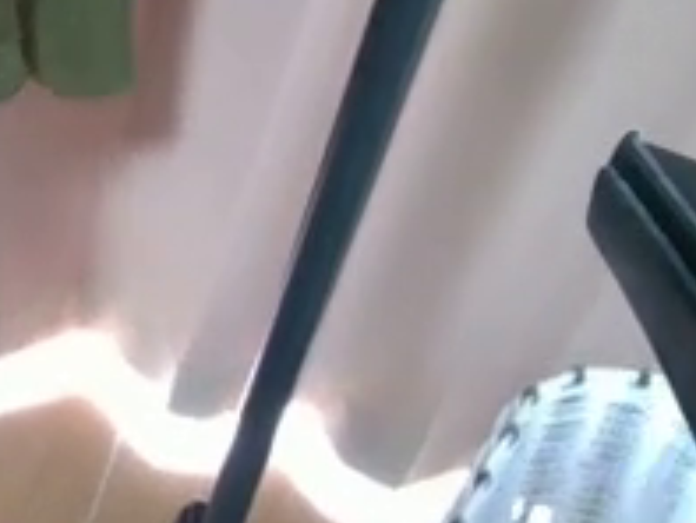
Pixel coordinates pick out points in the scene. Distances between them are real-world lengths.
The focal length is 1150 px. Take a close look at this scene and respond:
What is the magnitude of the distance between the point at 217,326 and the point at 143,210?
0.418 feet

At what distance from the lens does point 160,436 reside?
37.38 inches

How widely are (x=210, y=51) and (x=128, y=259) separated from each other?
0.689ft

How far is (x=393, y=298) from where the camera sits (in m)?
0.852

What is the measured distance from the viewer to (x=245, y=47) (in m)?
0.667

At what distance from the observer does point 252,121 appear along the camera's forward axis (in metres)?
0.711

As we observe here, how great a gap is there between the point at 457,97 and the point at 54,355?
41.4 centimetres

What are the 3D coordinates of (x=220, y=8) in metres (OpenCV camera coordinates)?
(-0.072, -0.143, 0.650)

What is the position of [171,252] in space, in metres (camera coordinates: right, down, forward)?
(-0.126, -0.006, 0.814)

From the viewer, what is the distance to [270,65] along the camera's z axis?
675 millimetres

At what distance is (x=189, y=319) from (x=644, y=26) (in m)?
0.386

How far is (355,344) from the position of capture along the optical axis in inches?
35.43

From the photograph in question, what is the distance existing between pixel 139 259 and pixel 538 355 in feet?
0.983

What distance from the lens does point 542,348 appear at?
2.899 feet

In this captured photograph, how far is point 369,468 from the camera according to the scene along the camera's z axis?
1.002 meters

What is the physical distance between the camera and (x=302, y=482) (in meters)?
0.996

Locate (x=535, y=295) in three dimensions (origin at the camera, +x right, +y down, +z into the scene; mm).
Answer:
(123, 22, 838)
